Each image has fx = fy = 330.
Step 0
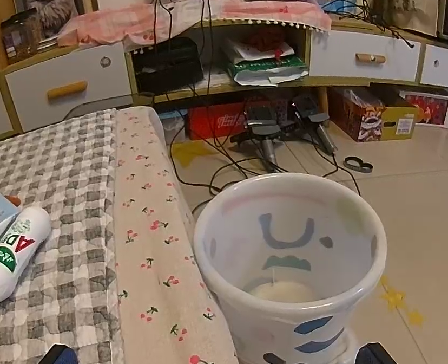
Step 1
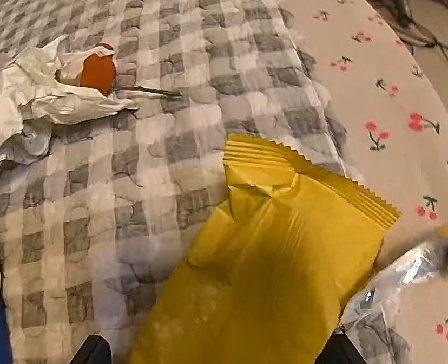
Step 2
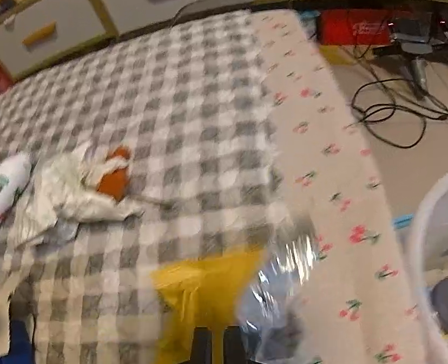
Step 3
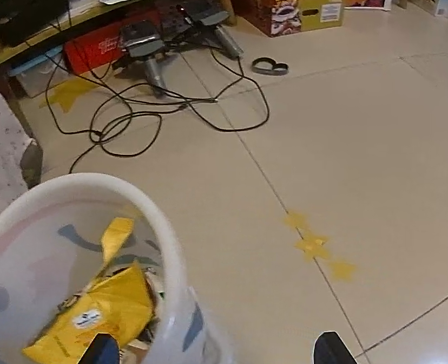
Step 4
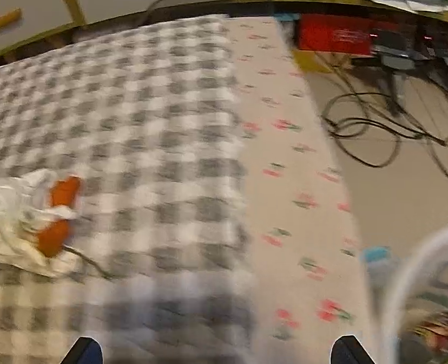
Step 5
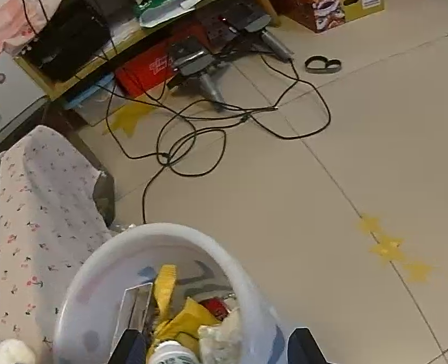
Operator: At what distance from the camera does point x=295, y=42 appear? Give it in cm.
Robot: 86.3 cm from the camera.
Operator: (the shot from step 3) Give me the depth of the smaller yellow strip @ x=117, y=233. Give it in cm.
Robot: 24.5 cm or so.
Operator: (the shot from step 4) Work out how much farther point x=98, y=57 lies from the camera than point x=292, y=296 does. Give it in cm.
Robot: 17.7 cm behind.
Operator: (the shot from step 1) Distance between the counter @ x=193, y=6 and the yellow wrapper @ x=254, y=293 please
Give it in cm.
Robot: About 21.1 cm.
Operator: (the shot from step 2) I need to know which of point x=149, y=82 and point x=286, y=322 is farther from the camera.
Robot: Point x=149, y=82.
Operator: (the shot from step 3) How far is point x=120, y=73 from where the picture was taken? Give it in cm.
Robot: I'd estimate 85.2 cm.
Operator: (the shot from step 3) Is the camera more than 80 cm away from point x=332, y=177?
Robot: no
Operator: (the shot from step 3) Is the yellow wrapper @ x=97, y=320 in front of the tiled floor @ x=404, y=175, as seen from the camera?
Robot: yes
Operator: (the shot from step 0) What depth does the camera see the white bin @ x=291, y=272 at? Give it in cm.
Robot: The white bin @ x=291, y=272 sits about 45.2 cm away.
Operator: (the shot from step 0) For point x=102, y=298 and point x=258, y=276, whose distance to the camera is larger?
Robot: It would be point x=258, y=276.
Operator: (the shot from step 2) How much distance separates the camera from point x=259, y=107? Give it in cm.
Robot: That's 28.1 cm.
